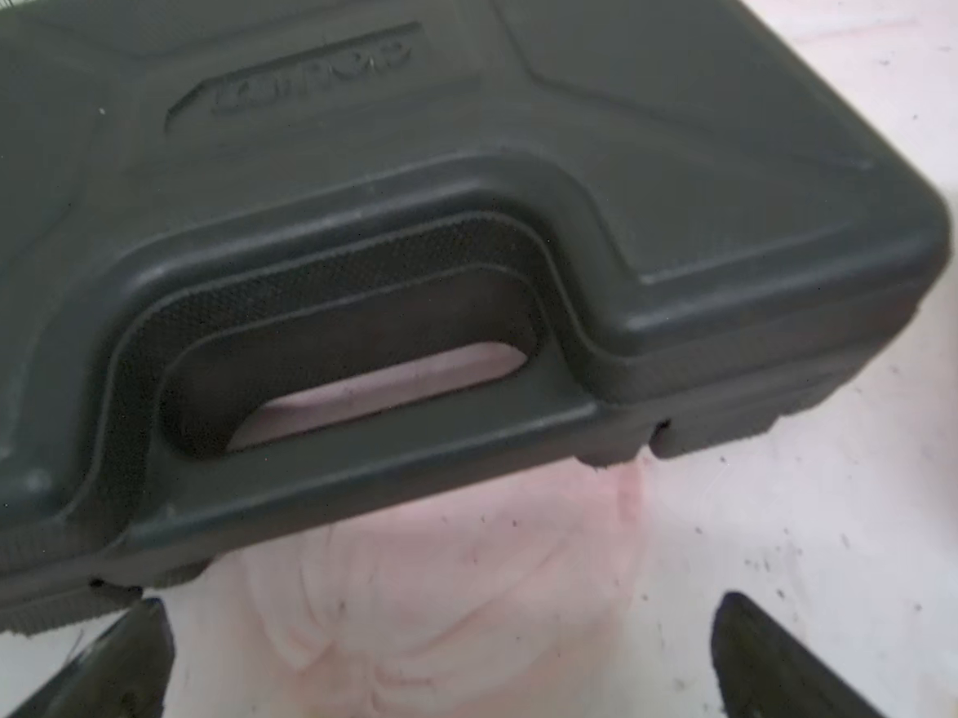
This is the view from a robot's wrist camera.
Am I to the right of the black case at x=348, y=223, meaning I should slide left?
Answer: yes
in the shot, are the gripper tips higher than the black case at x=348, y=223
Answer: no
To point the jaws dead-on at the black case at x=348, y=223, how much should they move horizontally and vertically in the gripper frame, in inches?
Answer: left by 0.8 inches, up by 2.1 inches
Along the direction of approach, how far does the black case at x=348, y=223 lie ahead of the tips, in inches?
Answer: 1.9 inches
